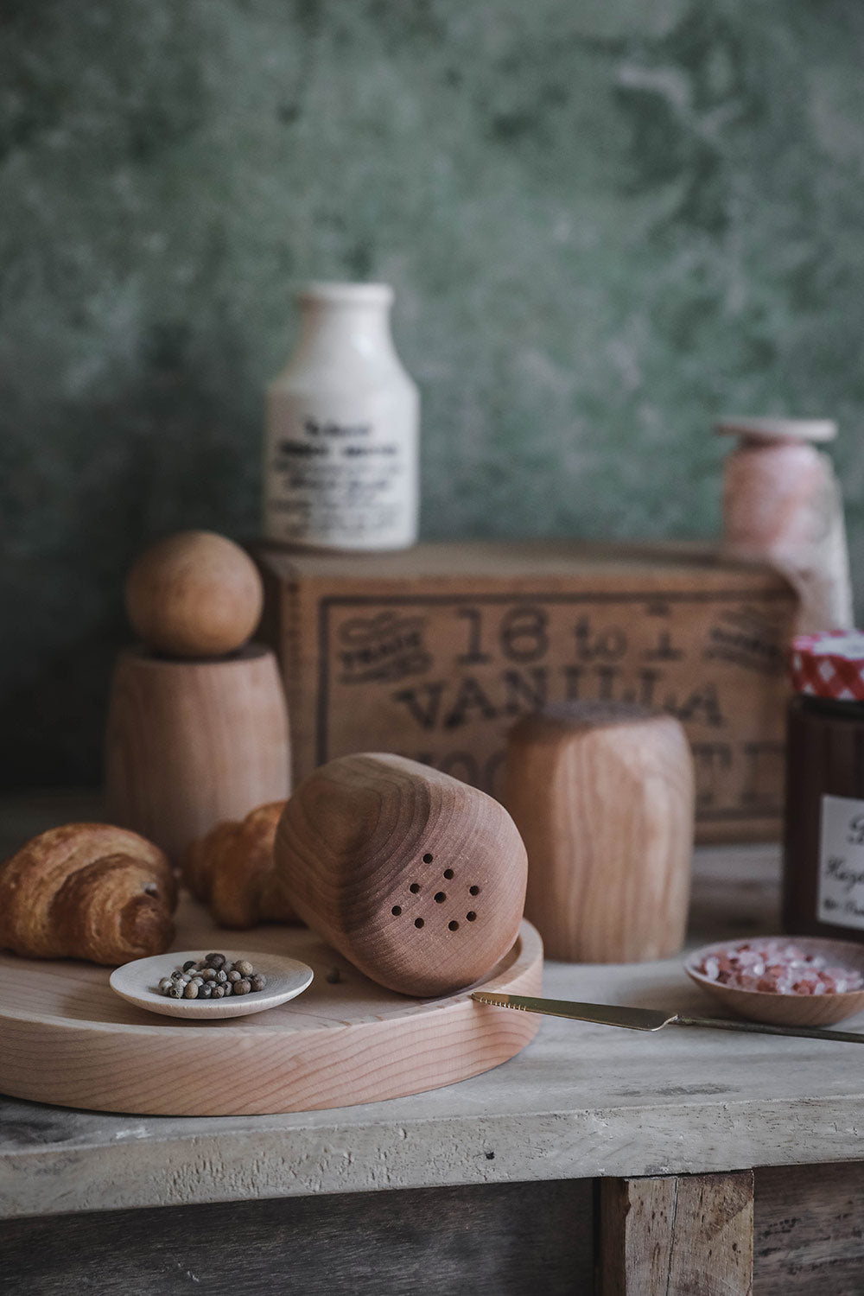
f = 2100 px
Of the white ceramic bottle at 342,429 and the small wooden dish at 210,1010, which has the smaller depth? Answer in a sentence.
Looking at the white ceramic bottle at 342,429 and the small wooden dish at 210,1010, what sits nearer the lens is the small wooden dish.
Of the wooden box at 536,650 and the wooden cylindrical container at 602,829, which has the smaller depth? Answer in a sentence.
Looking at the wooden box at 536,650 and the wooden cylindrical container at 602,829, what sits nearer the lens is the wooden cylindrical container.
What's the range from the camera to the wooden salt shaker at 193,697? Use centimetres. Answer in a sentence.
Looking through the camera, the wooden salt shaker at 193,697 is about 92.9 centimetres away.
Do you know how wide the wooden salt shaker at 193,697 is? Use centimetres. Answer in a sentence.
The real width of the wooden salt shaker at 193,697 is roughly 7.6 centimetres.
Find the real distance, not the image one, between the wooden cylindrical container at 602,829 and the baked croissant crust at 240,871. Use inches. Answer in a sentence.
In the real scene, the wooden cylindrical container at 602,829 and the baked croissant crust at 240,871 are separated by 5.9 inches, point to point.
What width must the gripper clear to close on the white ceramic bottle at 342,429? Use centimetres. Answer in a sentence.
The estimated width of the white ceramic bottle at 342,429 is 7.4 centimetres.
